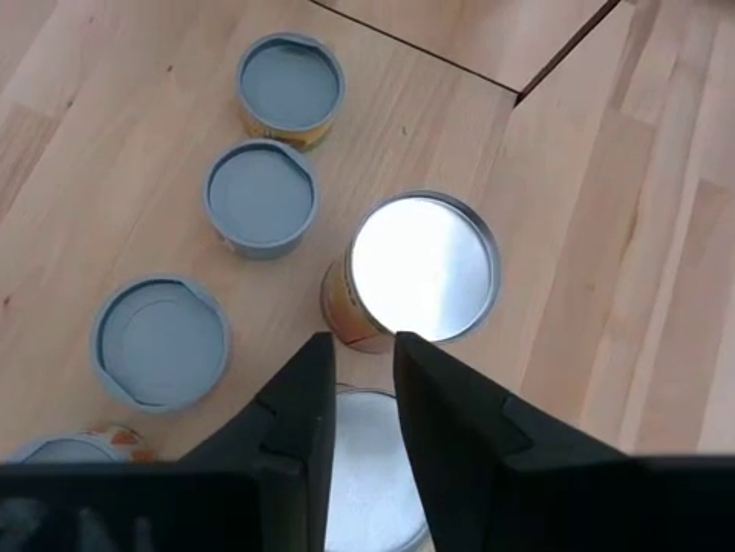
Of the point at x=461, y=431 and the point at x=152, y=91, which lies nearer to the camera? point at x=461, y=431
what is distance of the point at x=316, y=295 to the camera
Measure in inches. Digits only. 12
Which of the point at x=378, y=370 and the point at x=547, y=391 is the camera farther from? point at x=547, y=391
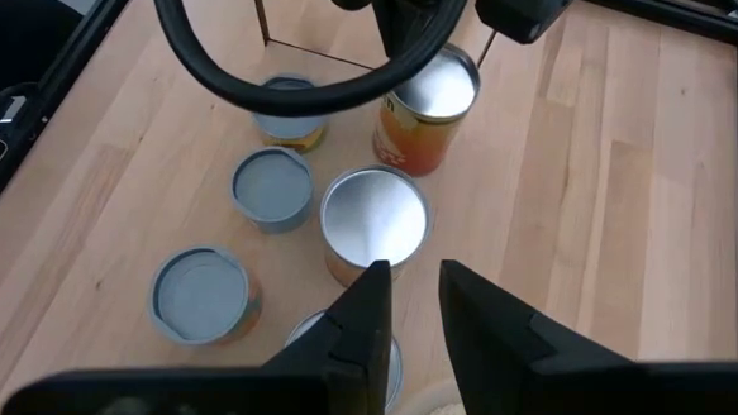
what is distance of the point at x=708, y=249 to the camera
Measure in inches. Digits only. 16
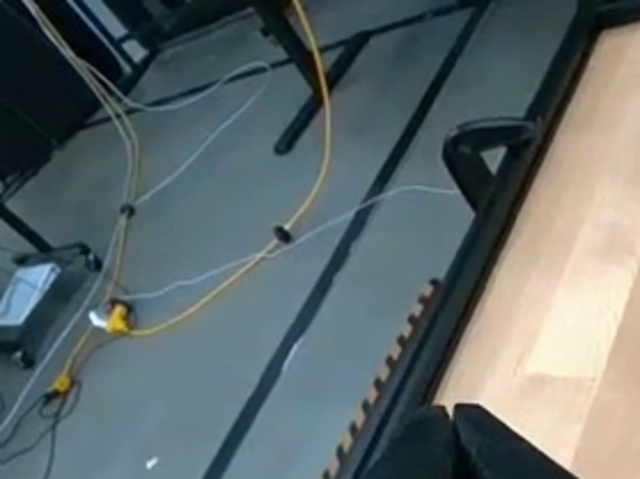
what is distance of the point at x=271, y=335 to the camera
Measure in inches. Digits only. 86
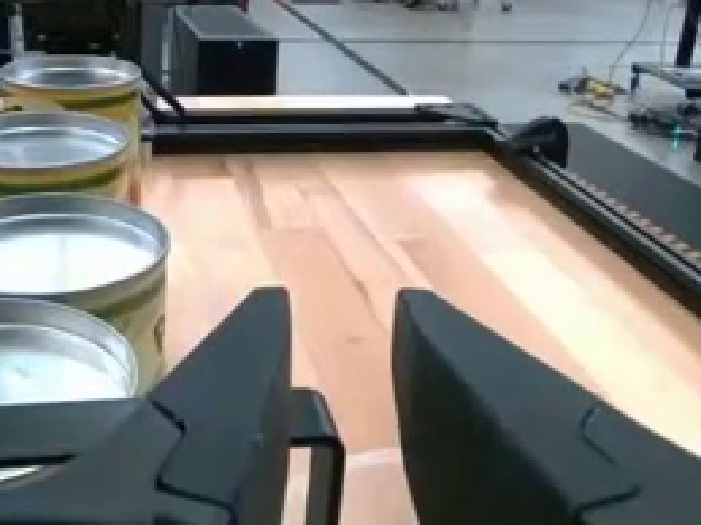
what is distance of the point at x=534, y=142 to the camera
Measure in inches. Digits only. 32
